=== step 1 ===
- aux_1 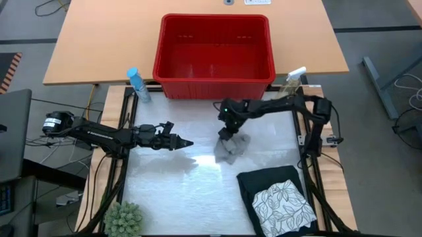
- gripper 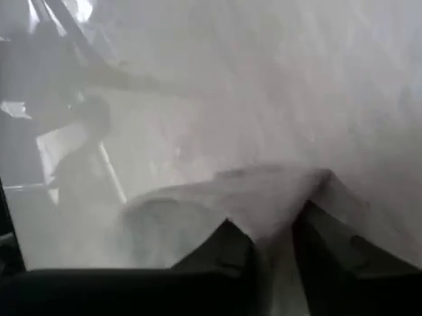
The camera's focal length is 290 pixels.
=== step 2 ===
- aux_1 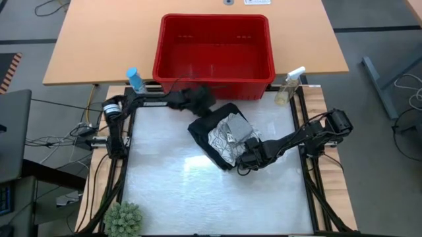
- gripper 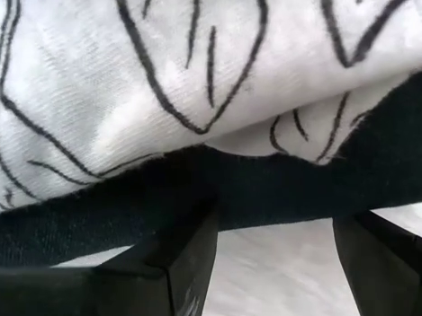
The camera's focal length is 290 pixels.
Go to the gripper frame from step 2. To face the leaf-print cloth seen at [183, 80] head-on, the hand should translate 2.4 cm to the left and 5.0 cm up.
